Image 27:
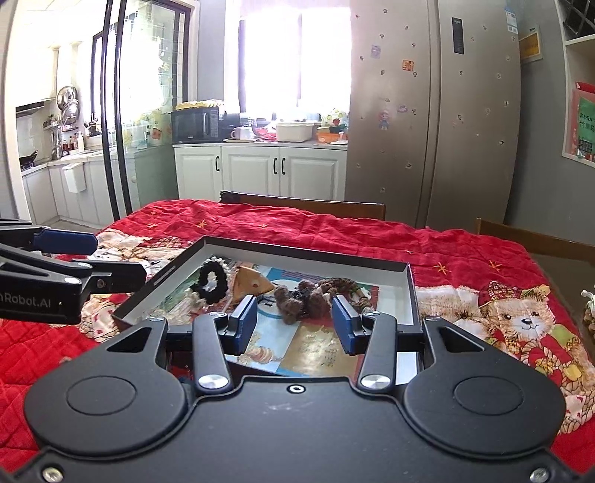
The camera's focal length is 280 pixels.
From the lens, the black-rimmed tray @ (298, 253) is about 40cm away.
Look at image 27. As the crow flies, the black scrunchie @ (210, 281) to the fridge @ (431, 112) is 124cm.
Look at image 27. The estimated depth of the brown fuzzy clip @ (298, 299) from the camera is 30cm.
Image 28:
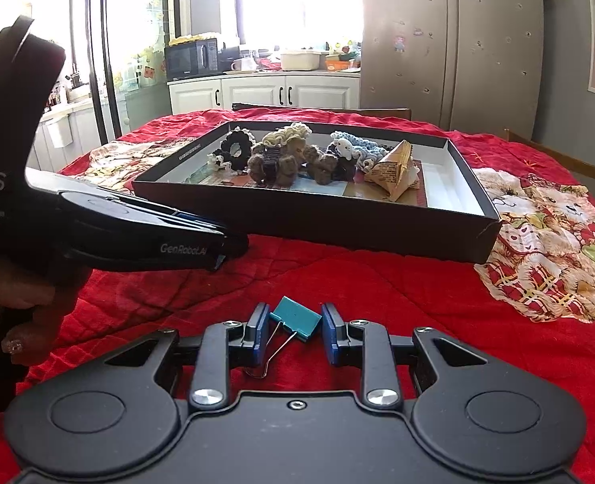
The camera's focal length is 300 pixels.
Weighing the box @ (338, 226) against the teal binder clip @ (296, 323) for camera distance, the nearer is the teal binder clip.
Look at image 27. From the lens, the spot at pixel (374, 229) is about 54cm away.
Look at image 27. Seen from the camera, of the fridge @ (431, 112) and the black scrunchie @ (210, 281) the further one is the fridge.
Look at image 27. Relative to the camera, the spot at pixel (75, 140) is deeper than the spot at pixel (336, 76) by 77cm.
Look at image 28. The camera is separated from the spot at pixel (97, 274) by 20cm.
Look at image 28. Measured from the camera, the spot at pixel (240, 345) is 9cm away.
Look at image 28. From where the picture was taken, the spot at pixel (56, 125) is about 189cm away.
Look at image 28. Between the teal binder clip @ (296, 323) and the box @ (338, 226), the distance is 9cm.
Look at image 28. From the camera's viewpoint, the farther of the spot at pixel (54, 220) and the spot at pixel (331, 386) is the spot at pixel (331, 386).
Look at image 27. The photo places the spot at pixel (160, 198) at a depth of 213cm.
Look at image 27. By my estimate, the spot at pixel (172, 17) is 166cm from the camera.
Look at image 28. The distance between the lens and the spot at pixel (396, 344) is 9cm.
